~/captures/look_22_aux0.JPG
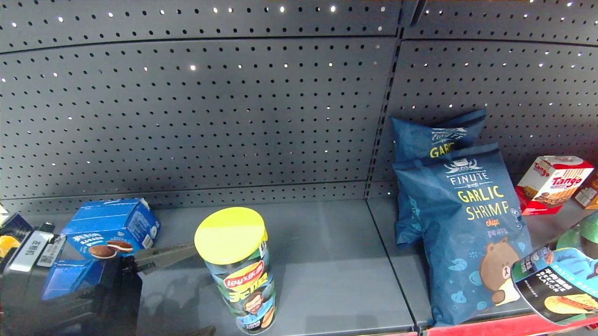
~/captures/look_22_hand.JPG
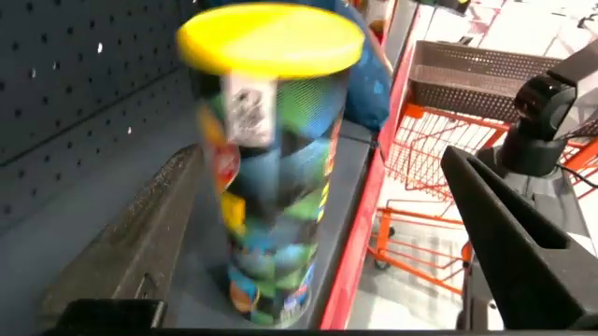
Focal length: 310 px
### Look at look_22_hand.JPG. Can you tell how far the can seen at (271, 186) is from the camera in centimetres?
13.7 cm

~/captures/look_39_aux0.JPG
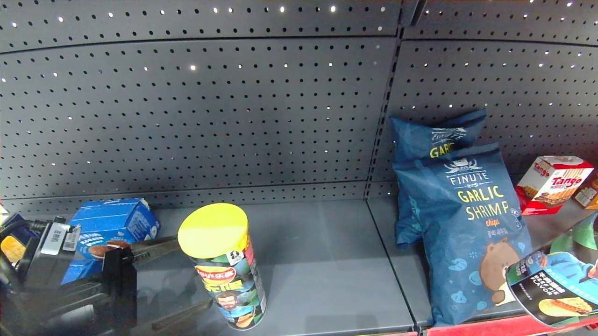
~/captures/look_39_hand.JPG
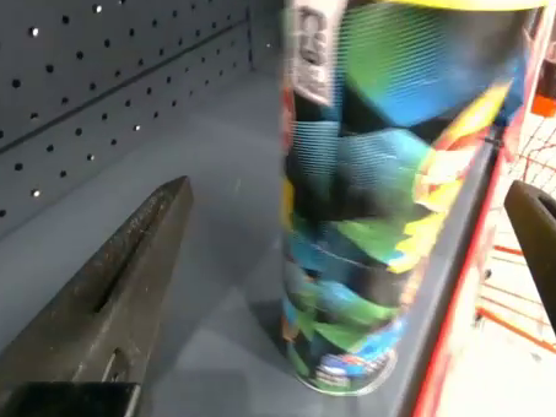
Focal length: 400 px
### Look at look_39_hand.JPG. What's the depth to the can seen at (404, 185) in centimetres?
10.3 cm

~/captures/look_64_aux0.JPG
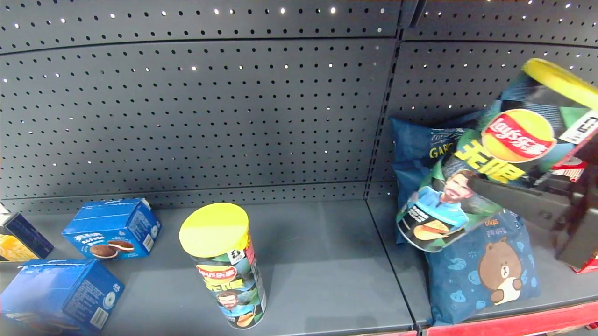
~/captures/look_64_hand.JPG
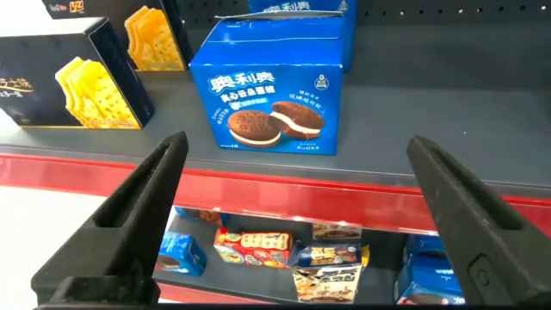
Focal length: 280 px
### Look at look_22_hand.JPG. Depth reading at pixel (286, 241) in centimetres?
16.5 cm

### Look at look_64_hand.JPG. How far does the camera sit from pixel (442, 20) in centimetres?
37.2 cm

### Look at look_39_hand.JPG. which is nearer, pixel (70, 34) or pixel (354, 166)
pixel (354, 166)

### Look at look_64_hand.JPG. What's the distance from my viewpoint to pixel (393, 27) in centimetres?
37.5 cm

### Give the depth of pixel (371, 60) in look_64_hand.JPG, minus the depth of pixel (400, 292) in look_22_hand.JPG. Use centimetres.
-98.2 cm

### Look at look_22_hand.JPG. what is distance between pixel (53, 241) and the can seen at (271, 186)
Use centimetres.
23.2 cm

